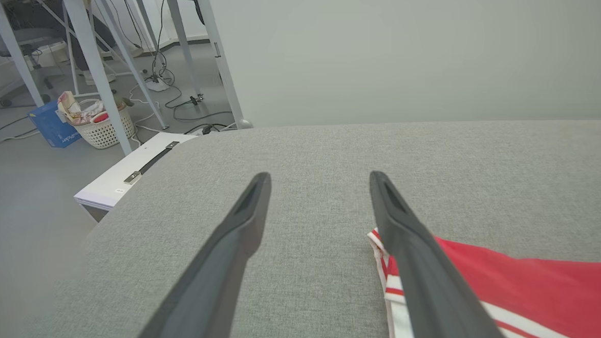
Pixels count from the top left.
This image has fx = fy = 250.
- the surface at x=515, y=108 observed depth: 0.556m
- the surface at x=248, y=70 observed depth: 0.632m
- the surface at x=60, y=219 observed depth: 0.949m
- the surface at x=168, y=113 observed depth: 1.466m
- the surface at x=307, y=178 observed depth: 0.318m
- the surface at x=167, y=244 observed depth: 0.275m
